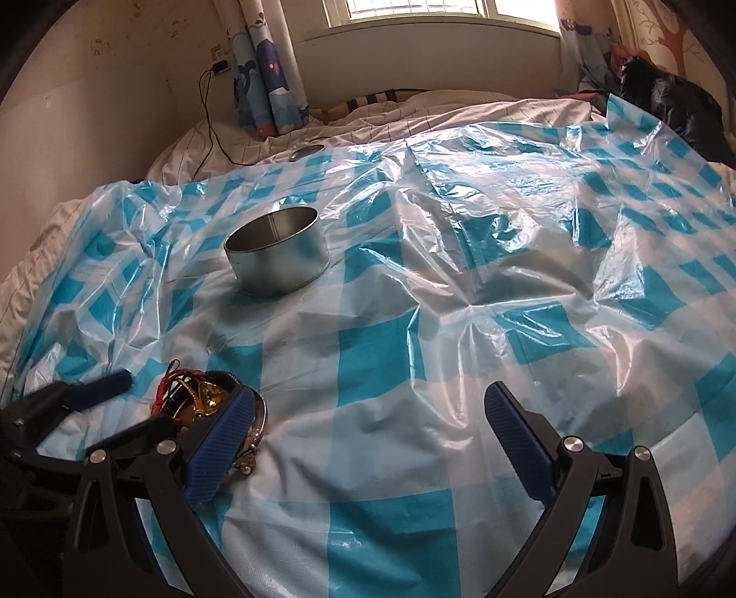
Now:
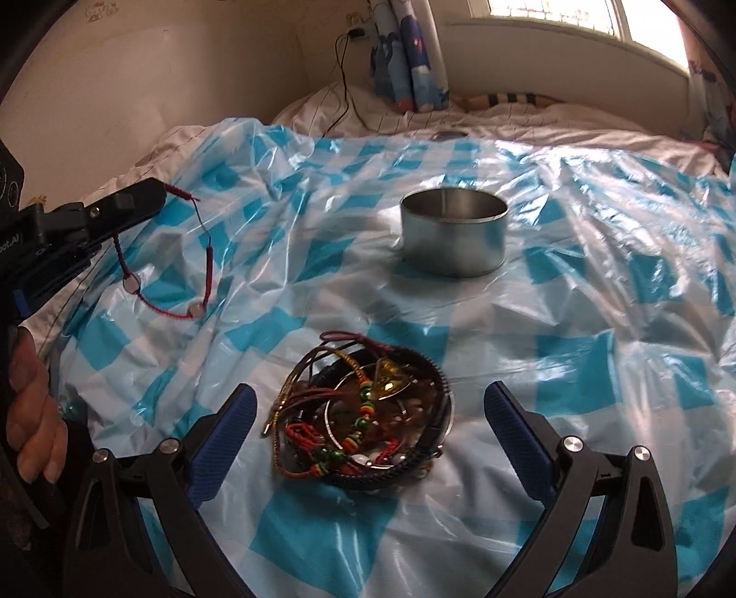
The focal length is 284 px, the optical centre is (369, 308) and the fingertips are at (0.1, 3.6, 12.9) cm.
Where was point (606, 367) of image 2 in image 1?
[405, 346]
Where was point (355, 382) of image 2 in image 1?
[191, 407]
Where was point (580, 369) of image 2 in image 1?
[381, 353]
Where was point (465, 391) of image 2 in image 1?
[277, 396]
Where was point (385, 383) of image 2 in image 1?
[209, 401]
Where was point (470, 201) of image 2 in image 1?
[289, 220]
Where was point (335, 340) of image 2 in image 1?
[173, 377]
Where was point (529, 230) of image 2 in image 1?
[357, 229]
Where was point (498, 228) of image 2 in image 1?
[311, 239]
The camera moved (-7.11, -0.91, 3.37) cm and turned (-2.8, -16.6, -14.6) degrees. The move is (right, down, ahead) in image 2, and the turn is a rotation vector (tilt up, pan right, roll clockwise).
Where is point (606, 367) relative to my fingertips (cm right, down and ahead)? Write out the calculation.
In image 1: (405, 346)
Lens distortion: too large to triangulate
Estimated depth ≈ 11.3 cm
Right of the camera ≈ 13.1 cm
Down from the camera ≈ 3.2 cm
From the fingertips = (right, down, depth) − fingertips = (13.1, 3.2, 11.3) − (0.1, 3.6, 12.9) = (13.0, -0.4, -1.6) cm
Between the fingers? no
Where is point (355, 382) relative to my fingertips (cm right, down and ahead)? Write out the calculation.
In image 1: (191, 407)
Lens distortion: too large to triangulate
Estimated depth ≈ 13.8 cm
Right of the camera = (x − centre x) × depth / focal length = (355 − 369) × 13.8 / 284 = -0.7 cm
Down from the camera = (y − centre y) × depth / focal length = (382 − 308) × 13.8 / 284 = 3.6 cm
From the fingertips = (right, down, depth) − fingertips = (-0.7, 3.6, 13.8) − (0.1, 3.6, 12.9) = (-0.8, 0.0, 0.9) cm
Between the fingers? maybe
